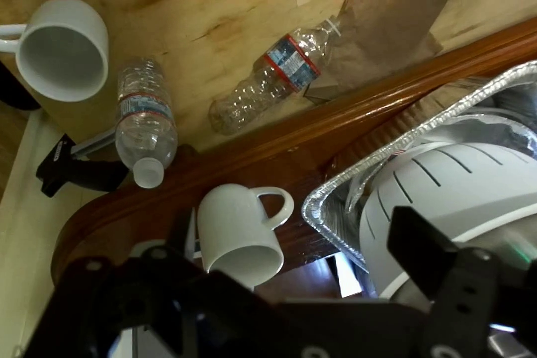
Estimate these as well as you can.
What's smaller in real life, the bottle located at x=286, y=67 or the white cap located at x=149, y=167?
the white cap
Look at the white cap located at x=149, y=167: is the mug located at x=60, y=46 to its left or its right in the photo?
left
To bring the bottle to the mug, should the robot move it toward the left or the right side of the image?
left
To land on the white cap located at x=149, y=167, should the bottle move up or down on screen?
down
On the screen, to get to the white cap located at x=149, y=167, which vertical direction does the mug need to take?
down
